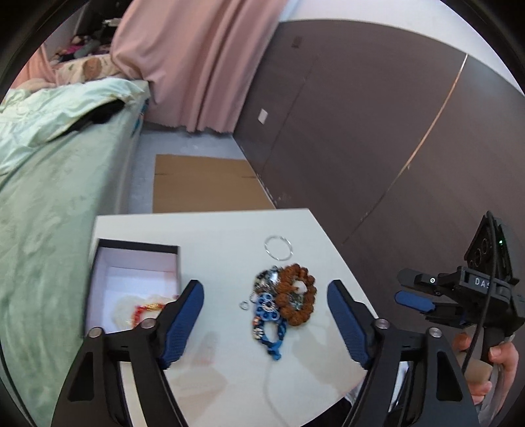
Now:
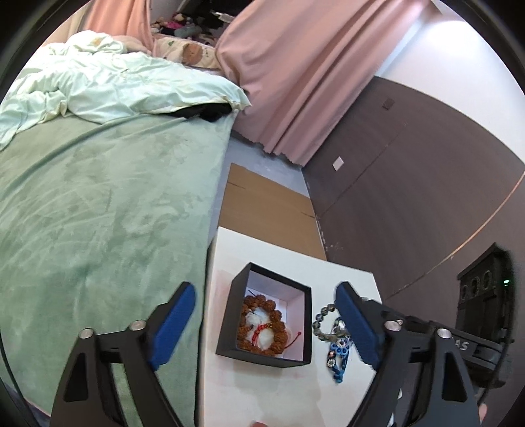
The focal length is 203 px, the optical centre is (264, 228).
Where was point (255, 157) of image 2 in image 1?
[181, 141]
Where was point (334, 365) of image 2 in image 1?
[262, 335]
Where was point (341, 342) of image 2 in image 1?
[268, 303]
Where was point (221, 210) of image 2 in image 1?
[153, 203]
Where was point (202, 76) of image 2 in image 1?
[93, 85]
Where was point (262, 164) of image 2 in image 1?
[189, 144]
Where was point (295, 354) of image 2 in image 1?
hidden
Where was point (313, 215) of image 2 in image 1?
[254, 175]
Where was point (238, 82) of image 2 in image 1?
[141, 76]
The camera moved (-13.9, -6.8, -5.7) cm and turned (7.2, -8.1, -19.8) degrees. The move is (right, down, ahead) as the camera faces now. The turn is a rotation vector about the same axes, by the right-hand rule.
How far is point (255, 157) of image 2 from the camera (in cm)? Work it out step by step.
In image 1: (181, 141)
Lens distortion: too large to triangulate
Depth: about 155.7 cm
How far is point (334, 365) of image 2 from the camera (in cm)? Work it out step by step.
In image 1: (262, 335)
Lens distortion: too large to triangulate
Depth: about 26.3 cm
